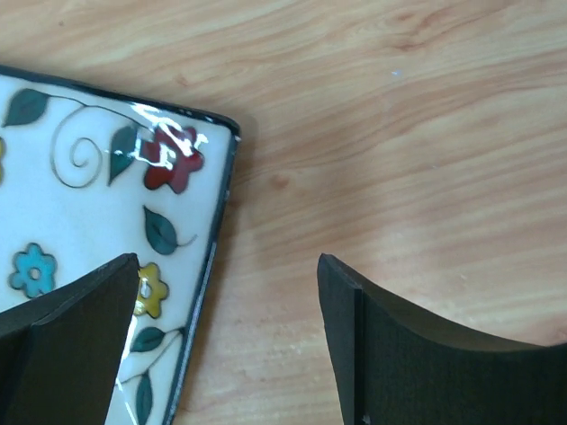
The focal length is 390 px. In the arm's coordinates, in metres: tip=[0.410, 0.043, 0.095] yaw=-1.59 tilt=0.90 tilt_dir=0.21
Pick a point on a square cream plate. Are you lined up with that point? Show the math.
Square cream plate: pixel (75, 172)
Where the gripper would land if lowered vertically: (267, 247)
Gap right in the image ≈ -0.117 m
Gap up in the image ≈ 0.044 m
Image right, in the arm's axes = (cos(yaw), sin(yaw)) = (cos(-1.59), sin(-1.59)) = (-0.019, -1.000)
Image up, in the arm's axes = (-sin(yaw), cos(yaw)) = (1.000, -0.019)
Move = gap right * image right + gap up * image up = -0.117 * (-0.019, -1.000) + 0.044 * (1.000, -0.019) = (0.046, 0.116) m
New position = tip + move = (0.410, 0.043) + (0.046, 0.116) = (0.456, 0.159) m
Length of the move = sqrt(0.046^2 + 0.116^2) = 0.125 m
Lined up (within 0.02 m)? 0.125 >= 0.02, so no
